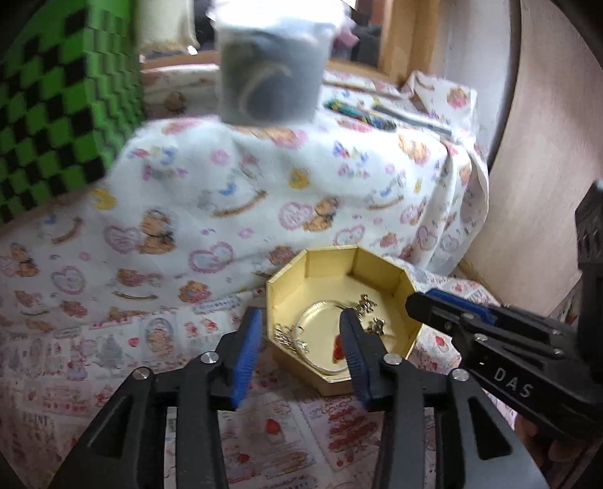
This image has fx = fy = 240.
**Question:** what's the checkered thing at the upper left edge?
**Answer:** a green and black box

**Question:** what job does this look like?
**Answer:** handling jewelry in a box

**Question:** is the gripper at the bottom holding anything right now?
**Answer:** nothing, its jaws look open

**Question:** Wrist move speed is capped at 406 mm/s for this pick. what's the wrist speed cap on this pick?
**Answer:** The wrist speed is capped at 406 mm/s.

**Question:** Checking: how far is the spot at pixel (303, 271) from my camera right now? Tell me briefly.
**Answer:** About 22.2 centimeters from the camera.

